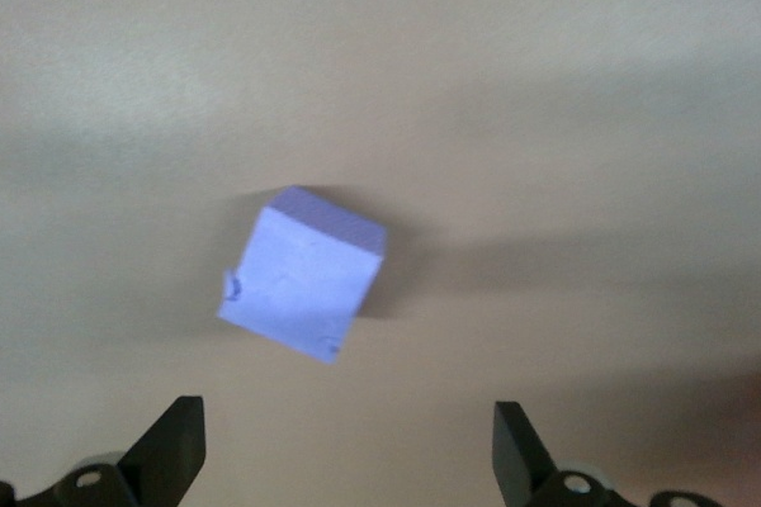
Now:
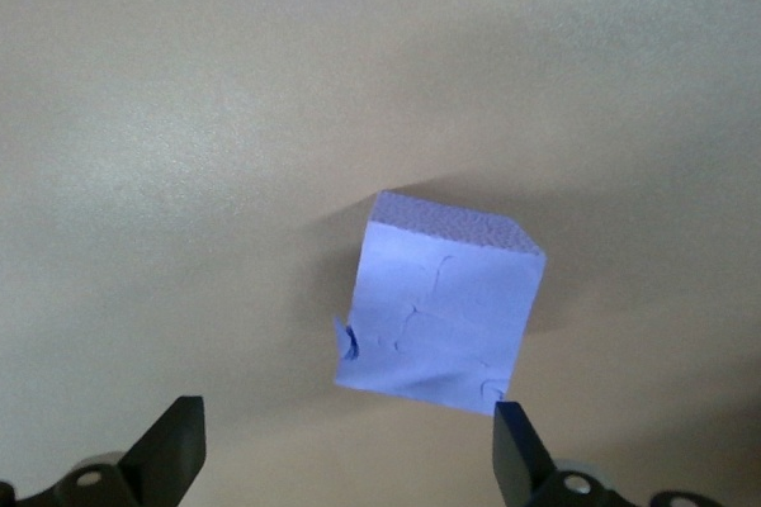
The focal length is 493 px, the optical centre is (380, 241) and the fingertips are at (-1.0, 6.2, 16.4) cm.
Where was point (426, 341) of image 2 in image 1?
[289, 299]
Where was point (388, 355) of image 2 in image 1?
[261, 303]
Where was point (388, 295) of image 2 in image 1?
[269, 261]
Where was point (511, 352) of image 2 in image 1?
[347, 320]
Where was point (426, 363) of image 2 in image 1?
[287, 314]
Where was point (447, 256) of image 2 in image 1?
[314, 242]
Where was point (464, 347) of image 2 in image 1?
[315, 309]
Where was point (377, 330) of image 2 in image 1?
[257, 284]
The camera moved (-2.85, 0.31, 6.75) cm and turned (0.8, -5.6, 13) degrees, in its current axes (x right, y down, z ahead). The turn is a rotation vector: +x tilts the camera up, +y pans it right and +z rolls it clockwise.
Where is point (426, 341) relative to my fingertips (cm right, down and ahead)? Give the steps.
In image 1: (289, 299)
Lens distortion: small
With the camera's turn undone = (289, 299) rotated by (-0.8, 5.6, -13) degrees = (353, 319)
Shift in x = 353 - 426 = -73 px
Pixels from centre = 353 - 380 = -27 px
Depth = (focal length * move right - pixels from centre * move ahead) / shift = (493 * (-2.85) - (-27) * 6.75) / (-73) = (-1405.05 - (-182.25)) / (-73) = -1222.8 / (-73) = 16.8 cm
Right of the camera = (x - centre x) * depth / focal length = (426 - 380) * 16.8 / 493 = 1.6 cm
Down from the camera = (y - centre y) * depth / focal length = (341 - 241) * 16.8 / 493 = 3.4 cm
From the fingertips = (right, down, depth) - fingertips = (1.6, 3.4, 16.8) - (-1.0, 6.2, 16.4) = (2.6, -2.8, 0.4) cm
Between the fingers? no
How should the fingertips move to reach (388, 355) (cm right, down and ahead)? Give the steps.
In image 1: (261, 303)
Lens distortion: small
With the camera's turn undone = (261, 303) rotated by (-0.8, 5.6, -13) degrees = (328, 328)
Shift in x = 328 - 388 = -60 px
Pixels from centre = 328 - 380 = -52 px
Depth = (focal length * move right - pixels from centre * move ahead) / shift = (493 * (-2.85) - (-52) * 6.75) / (-60) = (-1405.05 - (-351)) / (-60) = -1054.05 / (-60) = 17.6 cm
Right of the camera = (x - centre x) * depth / focal length = (388 - 380) * 17.6 / 493 = 0.3 cm
Down from the camera = (y - centre y) * depth / focal length = (355 - 241) * 17.6 / 493 = 4.1 cm
From the fingertips = (right, down, depth) - fingertips = (0.3, 4.1, 17.6) - (-1.0, 6.2, 16.4) = (1.3, -2.1, 1.2) cm
Between the fingers? no
